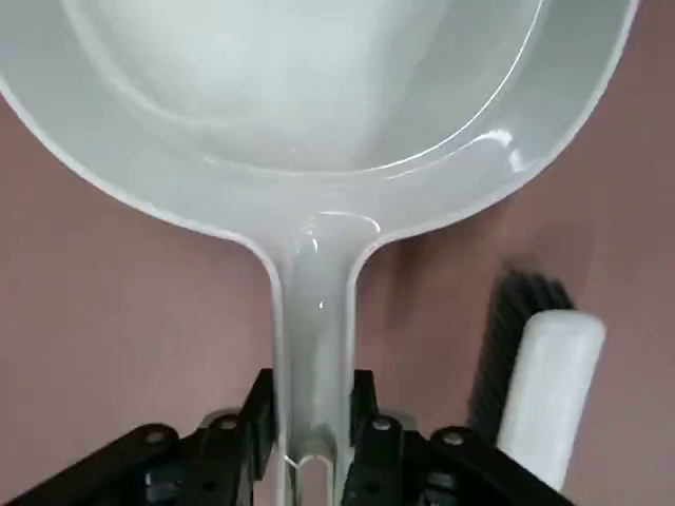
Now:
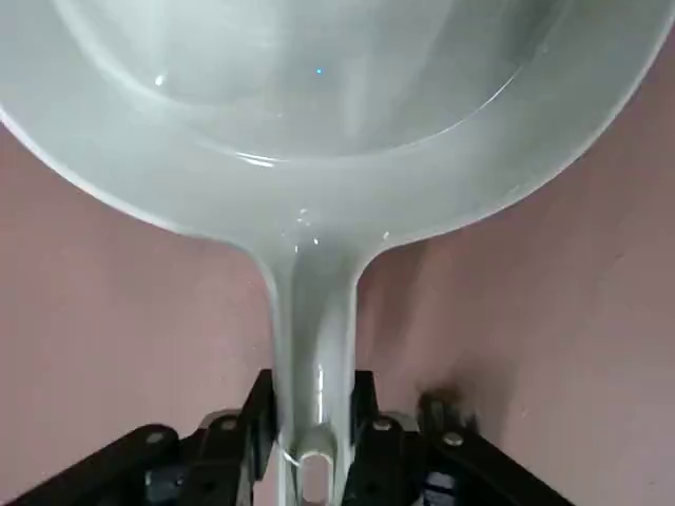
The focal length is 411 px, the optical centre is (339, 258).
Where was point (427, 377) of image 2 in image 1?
[513, 247]
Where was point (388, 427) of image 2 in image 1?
on the gripper
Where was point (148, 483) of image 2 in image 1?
on the gripper
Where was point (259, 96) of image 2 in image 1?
out of view
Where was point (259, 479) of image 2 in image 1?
on the gripper
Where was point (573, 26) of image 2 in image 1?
out of view
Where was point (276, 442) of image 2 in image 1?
moved
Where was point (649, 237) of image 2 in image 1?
out of view
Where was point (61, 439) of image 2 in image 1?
[138, 306]
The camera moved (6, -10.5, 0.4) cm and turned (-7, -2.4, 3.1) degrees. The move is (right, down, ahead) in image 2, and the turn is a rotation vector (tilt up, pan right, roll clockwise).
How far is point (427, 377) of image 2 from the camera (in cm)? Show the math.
In image 1: (513, 247)
Lens distortion: small
Without the rotation = (513, 247) rotated by (7, 2.4, -3.1) degrees = (534, 185)
Disparity in y = 185 - 377 = -192 px
Pixels from centre = 185 - 258 = -73 px
Depth = (focal length × move down - pixels from centre × move ahead) / disparity = (411 × (-10.5) - (-73) × 0.4) / (-192) = (-4315.5 - (-29.2)) / (-192) = -4286.3 / (-192) = 22.3 cm
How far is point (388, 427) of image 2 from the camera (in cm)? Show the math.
In image 1: it moves with the camera, so can't triangulate
Depth ≈ 10.6 cm
